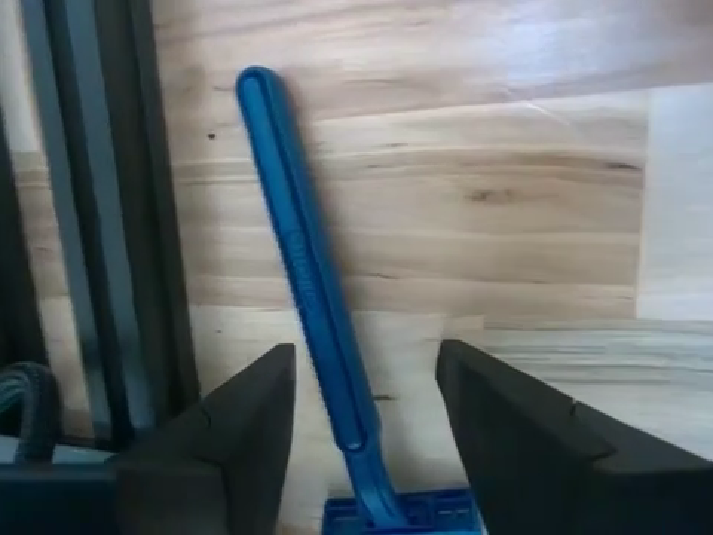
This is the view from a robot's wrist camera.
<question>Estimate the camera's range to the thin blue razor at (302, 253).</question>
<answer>9.9 centimetres</answer>
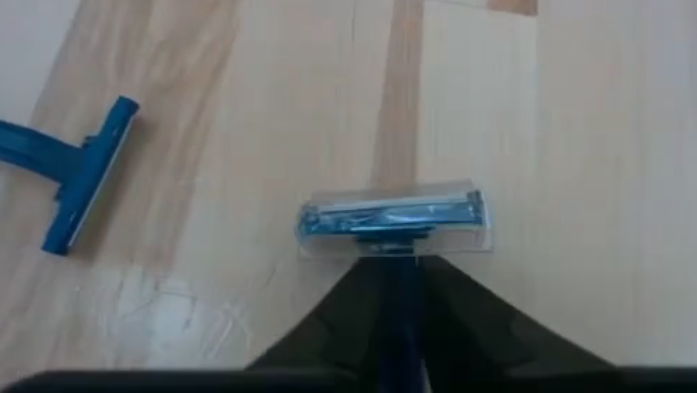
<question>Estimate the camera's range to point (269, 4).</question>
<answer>11.0 centimetres</answer>
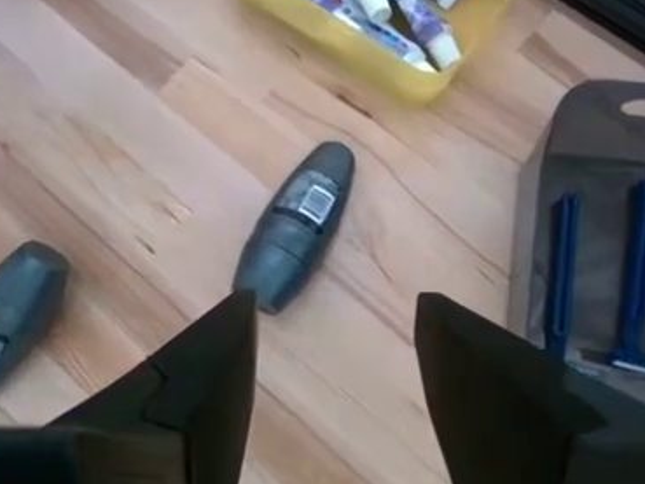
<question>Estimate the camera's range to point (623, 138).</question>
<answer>34.8 centimetres</answer>
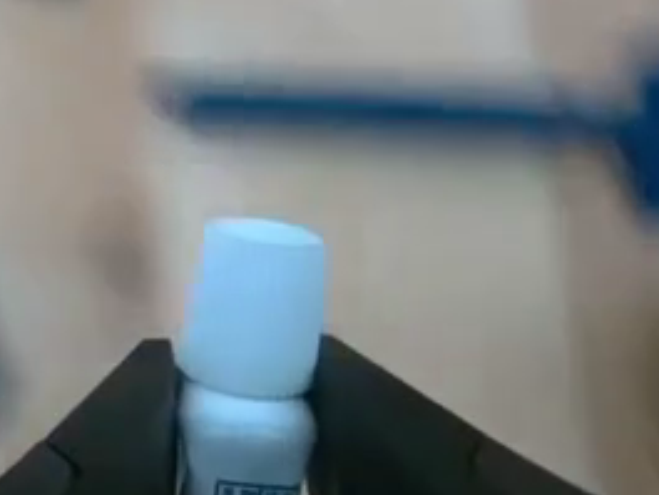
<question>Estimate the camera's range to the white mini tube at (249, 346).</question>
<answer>9.0 centimetres</answer>
